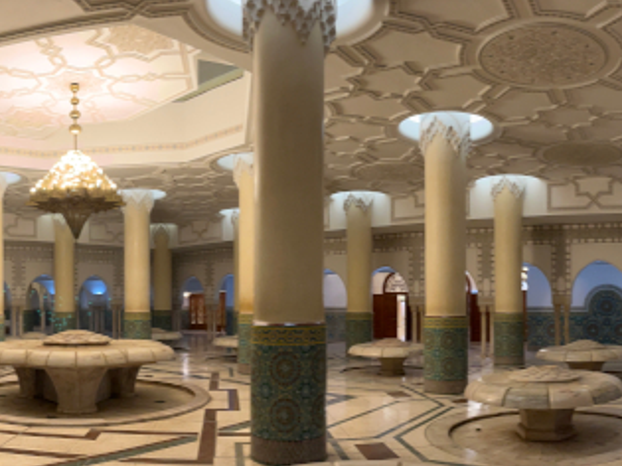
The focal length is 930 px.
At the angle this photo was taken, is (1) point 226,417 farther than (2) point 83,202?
No

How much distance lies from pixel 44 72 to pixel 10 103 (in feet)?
4.27

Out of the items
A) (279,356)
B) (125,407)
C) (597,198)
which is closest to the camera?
(279,356)

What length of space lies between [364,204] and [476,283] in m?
3.02

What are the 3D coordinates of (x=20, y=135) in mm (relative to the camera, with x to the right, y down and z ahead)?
(-3931, -1353, 12319)

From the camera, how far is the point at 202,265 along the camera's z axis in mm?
21069

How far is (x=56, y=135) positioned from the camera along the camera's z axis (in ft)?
41.3

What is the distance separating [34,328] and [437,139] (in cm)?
1281

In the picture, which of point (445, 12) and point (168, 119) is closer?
point (445, 12)

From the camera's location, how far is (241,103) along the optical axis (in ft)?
37.6

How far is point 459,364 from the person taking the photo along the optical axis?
9973 millimetres

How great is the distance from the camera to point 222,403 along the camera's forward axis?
846 centimetres

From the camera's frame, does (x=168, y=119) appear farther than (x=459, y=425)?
Yes

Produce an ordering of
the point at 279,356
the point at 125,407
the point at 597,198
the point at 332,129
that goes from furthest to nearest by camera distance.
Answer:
the point at 597,198
the point at 332,129
the point at 125,407
the point at 279,356

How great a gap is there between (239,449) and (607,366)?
8.45 m

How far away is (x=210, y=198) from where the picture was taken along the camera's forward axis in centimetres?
1625

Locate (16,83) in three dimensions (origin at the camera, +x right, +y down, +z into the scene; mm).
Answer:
(-3230, -1674, 9975)

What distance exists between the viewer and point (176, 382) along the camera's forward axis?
10.1m

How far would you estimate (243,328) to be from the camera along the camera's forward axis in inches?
440

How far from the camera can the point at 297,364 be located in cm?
560

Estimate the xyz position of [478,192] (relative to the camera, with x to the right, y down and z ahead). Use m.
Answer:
(2.48, -0.63, 15.75)

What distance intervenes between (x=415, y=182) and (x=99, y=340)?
768 centimetres

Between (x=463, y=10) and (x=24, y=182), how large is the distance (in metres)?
9.07
